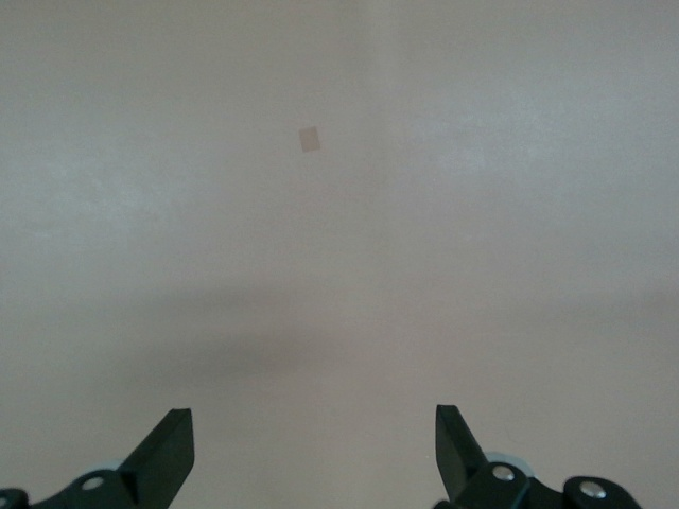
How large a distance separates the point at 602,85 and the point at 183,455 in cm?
60.1

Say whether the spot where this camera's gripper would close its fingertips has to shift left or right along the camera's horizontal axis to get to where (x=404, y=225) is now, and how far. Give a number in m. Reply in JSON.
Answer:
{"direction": "right", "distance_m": 0.092}

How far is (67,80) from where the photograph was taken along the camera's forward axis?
53.3 centimetres

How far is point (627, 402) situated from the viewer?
566 millimetres

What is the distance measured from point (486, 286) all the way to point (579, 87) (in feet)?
0.907

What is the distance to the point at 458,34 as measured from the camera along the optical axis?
19.99 inches

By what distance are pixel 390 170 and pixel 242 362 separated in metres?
0.334

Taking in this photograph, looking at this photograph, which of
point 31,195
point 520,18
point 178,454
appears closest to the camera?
point 178,454

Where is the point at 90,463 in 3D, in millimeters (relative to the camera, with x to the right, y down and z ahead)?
(-377, 307, 610)

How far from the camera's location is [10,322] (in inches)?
22.93

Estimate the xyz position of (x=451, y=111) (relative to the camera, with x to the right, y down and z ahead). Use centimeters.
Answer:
(13.8, -18.7, 52.1)

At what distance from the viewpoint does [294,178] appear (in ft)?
1.773

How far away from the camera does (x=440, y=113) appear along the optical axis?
52.2 centimetres

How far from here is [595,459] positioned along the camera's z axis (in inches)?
22.86

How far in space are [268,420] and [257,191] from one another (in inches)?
12.81

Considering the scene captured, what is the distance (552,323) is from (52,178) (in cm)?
70.5

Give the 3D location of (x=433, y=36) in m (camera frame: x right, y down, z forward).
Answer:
(0.113, -0.278, 0.509)

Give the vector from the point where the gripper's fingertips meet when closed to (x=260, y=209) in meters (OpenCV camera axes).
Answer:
(-0.099, -0.128, 0.384)

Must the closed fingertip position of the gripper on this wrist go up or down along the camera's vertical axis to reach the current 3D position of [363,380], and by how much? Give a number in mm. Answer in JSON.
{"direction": "down", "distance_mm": 108}

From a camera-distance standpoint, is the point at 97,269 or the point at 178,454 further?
the point at 97,269

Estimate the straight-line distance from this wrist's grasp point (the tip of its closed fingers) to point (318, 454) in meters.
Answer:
0.485

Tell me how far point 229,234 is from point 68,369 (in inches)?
12.33

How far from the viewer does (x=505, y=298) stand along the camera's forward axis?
1.812 feet

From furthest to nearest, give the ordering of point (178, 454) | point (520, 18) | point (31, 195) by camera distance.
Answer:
point (31, 195), point (520, 18), point (178, 454)

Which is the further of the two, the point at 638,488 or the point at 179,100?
the point at 638,488

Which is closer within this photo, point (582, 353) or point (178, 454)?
point (178, 454)

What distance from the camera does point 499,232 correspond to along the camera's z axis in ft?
1.772
